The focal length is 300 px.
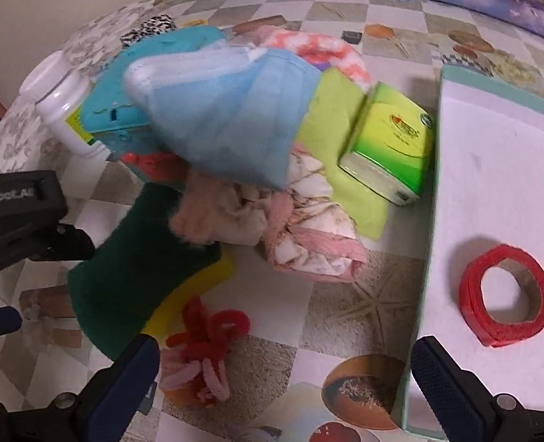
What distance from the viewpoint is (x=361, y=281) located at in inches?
6.05

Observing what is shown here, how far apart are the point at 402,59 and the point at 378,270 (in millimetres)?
196

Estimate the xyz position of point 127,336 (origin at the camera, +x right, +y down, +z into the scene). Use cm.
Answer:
(-7.5, 5.8, 13.5)

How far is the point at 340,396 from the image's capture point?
13.0 cm

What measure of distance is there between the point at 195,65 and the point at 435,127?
0.469 feet

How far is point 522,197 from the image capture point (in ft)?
0.490

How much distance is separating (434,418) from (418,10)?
397 mm

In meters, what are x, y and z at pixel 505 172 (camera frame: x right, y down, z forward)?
(0.158, -0.038, 0.159)

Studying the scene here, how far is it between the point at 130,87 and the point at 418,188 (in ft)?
0.476

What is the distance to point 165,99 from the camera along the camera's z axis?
0.328ft

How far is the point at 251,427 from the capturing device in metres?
0.131

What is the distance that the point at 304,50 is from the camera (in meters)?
0.175

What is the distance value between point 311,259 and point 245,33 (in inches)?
10.67

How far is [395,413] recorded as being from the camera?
0.389 feet

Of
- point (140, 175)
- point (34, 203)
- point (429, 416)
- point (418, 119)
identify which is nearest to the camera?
point (34, 203)

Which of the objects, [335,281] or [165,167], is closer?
[335,281]

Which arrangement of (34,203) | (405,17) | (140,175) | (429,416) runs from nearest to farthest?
(34,203) → (429,416) → (140,175) → (405,17)

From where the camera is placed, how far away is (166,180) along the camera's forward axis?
0.608 ft

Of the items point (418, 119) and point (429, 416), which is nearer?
point (429, 416)

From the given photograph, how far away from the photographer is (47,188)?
3.62 inches

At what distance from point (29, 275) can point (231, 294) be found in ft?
0.676

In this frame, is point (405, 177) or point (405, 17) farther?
point (405, 17)

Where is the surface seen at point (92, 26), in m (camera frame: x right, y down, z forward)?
(-0.411, -0.456, 0.493)
